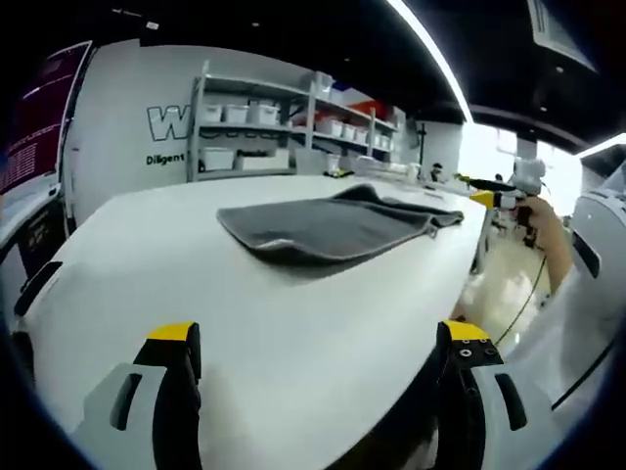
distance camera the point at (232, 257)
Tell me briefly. The point at (232, 257) sits 26.8 cm from the camera.
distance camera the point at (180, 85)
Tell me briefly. The point at (180, 85) sits 169.3 cm from the camera.
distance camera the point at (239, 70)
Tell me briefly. The point at (239, 70) sits 213.6 cm from the camera.
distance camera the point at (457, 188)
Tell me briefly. The point at (457, 188) sits 300.8 cm from the camera.
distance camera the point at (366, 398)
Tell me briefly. The point at (366, 398) sits 10.2 cm from the camera.
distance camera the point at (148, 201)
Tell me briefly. The point at (148, 201) sits 56.4 cm from the camera.
